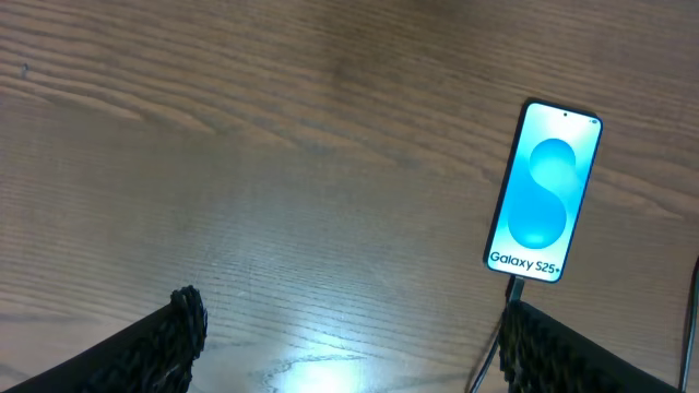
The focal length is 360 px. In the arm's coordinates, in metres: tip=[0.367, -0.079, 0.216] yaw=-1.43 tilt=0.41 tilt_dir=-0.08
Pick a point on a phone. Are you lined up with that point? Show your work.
Phone: pixel (559, 130)
Where the gripper would land: (327, 220)
Offset right in the image ≈ 0.207 m
Offset up in the image ≈ 0.083 m
Image right, in the arm's axes = (cos(yaw), sin(yaw)) = (cos(-1.43), sin(-1.43)) = (0.140, -0.990)
Image up, in the arm's axes = (-sin(yaw), cos(yaw)) = (0.990, 0.140)
Move = offset right × image right + offset up × image up = 0.207 × (0.140, -0.990) + 0.083 × (0.990, 0.140) = (0.111, -0.193) m
Goal = tip + move = (0.367, -0.079) + (0.111, -0.193) = (0.478, -0.272) m
Distance to move = √(0.111² + (-0.193)²) = 0.223 m
Lined up (within 0.02 m)? 0.223 ≥ 0.02, so no
